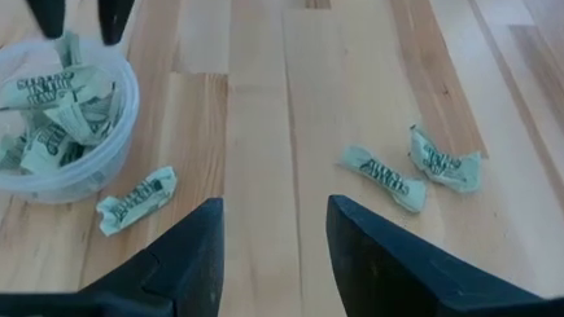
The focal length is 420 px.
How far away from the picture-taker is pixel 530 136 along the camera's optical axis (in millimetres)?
312

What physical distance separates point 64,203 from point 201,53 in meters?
0.15

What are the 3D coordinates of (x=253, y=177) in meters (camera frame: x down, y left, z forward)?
(0.012, 0.019, 0.269)

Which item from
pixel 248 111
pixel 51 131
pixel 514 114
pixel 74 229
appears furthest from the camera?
pixel 514 114

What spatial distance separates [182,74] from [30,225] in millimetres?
147

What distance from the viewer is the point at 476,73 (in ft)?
1.13

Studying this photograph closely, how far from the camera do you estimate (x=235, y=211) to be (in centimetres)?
25.5

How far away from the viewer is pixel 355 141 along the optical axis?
0.964ft

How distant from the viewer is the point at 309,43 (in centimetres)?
34.3

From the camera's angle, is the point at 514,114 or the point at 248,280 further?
the point at 514,114

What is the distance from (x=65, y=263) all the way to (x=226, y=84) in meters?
0.16

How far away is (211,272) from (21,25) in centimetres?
34.0

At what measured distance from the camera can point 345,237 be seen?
94 mm

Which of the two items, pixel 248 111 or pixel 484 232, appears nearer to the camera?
pixel 484 232

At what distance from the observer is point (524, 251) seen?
0.861ft

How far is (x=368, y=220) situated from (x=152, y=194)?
18.2 centimetres

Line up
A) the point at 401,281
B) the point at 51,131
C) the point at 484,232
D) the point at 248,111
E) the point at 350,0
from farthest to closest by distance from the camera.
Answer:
1. the point at 350,0
2. the point at 248,111
3. the point at 484,232
4. the point at 51,131
5. the point at 401,281

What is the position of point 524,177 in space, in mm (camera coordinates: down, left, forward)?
(12, -158, 291)

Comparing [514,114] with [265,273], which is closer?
[265,273]

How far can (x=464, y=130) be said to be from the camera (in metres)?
0.31

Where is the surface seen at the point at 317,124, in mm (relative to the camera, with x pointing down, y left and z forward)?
(-24, -24, 298)

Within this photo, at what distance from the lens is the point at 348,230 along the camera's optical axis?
3.61 inches

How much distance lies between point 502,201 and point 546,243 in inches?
1.30
